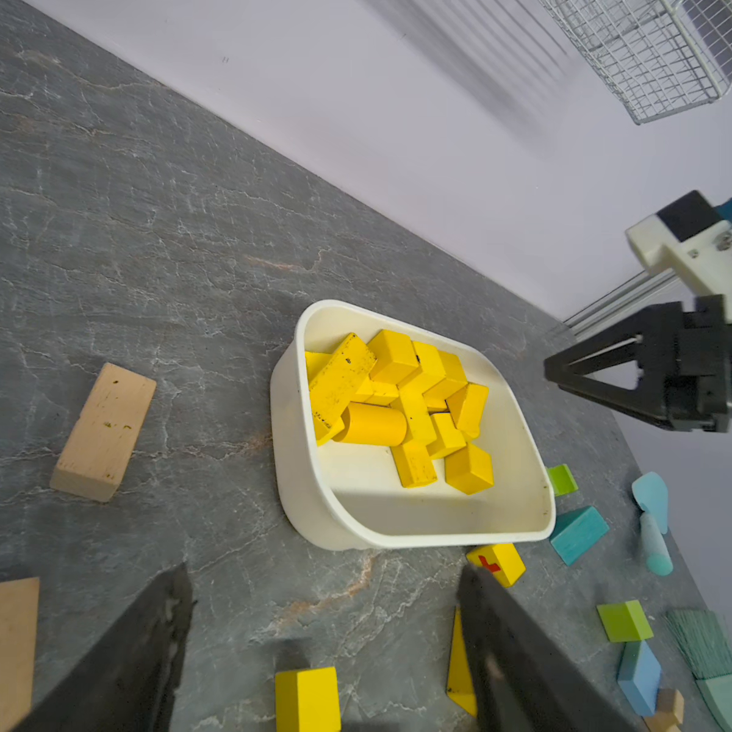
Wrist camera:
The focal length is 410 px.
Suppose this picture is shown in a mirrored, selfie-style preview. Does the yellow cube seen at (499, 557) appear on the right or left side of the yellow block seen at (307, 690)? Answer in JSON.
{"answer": "left"}
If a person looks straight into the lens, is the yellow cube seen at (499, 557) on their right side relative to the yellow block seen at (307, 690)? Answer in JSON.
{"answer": "no"}
